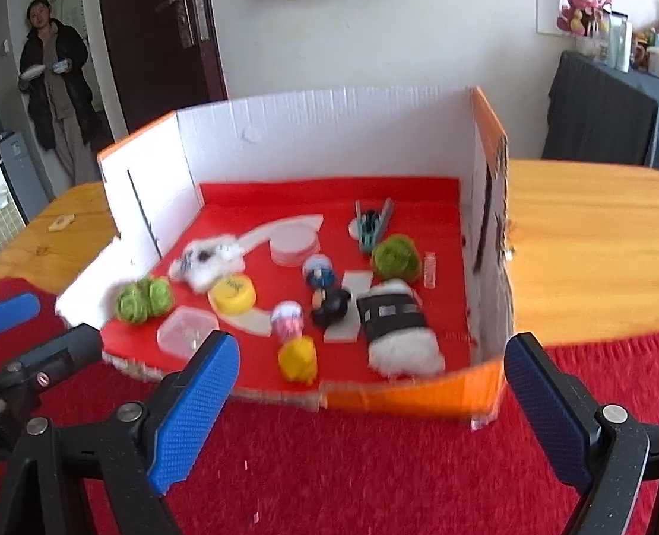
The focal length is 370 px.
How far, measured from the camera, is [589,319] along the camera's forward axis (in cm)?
19.4

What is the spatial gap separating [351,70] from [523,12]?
0.666 m

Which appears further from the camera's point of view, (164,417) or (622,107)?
(622,107)

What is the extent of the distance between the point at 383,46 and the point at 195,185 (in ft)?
3.507

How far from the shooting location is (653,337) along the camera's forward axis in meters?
0.163

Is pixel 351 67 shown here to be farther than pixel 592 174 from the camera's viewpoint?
Yes

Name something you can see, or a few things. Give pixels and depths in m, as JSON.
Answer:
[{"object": "black-and-white roll", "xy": [399, 327], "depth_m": 0.181}]

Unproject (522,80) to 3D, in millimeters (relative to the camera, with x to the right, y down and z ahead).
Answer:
(676, -659, 1045)

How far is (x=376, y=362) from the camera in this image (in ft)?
0.576

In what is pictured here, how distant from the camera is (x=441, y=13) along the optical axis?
974 millimetres

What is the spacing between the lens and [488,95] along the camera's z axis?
112.3cm

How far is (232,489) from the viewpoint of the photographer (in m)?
0.153

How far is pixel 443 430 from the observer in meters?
0.162

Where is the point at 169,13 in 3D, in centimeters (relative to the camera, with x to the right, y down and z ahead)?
(-55.4, -80.5, 90.4)

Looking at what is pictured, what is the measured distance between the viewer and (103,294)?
0.248 meters

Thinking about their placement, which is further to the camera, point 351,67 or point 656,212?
point 351,67

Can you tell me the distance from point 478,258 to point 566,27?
123.2cm

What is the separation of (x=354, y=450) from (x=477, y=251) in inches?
6.01
